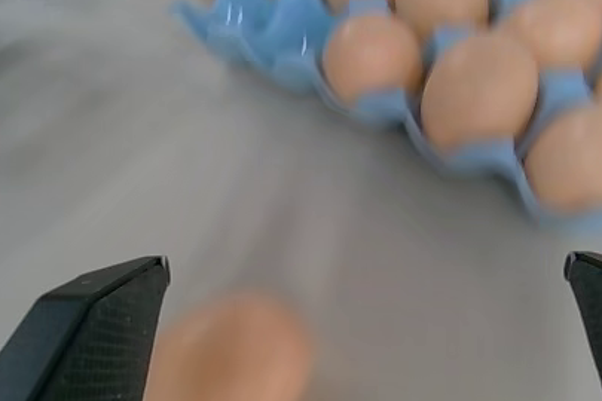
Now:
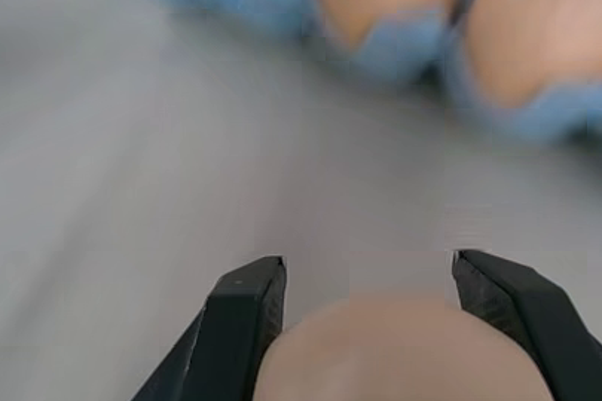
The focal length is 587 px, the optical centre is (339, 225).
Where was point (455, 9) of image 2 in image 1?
[418, 83]
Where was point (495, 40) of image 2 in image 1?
[436, 110]
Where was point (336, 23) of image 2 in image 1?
[335, 93]
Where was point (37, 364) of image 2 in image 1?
hidden
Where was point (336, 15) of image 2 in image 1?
[334, 88]
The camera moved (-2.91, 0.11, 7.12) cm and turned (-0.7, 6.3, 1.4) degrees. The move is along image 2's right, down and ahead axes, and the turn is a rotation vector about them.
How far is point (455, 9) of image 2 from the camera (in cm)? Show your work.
Match in image 1: (418, 83)
Lens distortion: small
With the camera's turn undone = (418, 83) rotated by (0.7, -6.3, -1.4) degrees = (350, 76)
Shift in x = 350 - 455 = -105 px
Pixels from centre = 350 - 339 = 11 px
Depth = (focal length * move right - pixels from centre * move ahead) / shift = (587 * (-2.91) - 11 * 7.12) / (-105) = (-1708.17 - 78.32) / (-105) = -1786.49 / (-105) = 17.0 cm
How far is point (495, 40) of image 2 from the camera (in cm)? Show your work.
Match in image 1: (436, 110)
Lens distortion: small
With the camera's turn undone = (436, 110) rotated by (0.7, -6.3, -1.4) degrees = (368, 102)
Shift in x = 368 - 495 = -127 px
Pixels from centre = 368 - 339 = 29 px
Depth = (focal length * move right - pixels from centre * move ahead) / shift = (587 * (-2.91) - 29 * 7.12) / (-127) = (-1708.17 - 206.48) / (-127) = -1914.65 / (-127) = 15.1 cm
